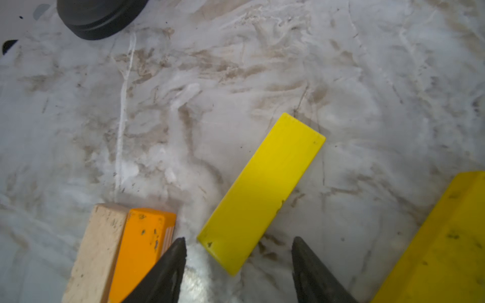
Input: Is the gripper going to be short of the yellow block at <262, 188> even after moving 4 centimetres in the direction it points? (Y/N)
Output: N
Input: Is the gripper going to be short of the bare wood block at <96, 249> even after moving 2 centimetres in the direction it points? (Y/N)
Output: N
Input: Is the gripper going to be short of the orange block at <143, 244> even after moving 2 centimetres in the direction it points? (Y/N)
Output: N
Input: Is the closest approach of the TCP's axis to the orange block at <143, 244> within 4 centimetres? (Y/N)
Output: N
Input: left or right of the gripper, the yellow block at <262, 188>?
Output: right
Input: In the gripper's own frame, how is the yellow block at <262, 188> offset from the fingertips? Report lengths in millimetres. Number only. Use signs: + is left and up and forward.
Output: [-13, +25, +17]
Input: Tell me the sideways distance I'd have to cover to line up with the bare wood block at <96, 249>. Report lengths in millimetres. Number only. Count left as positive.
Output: +95
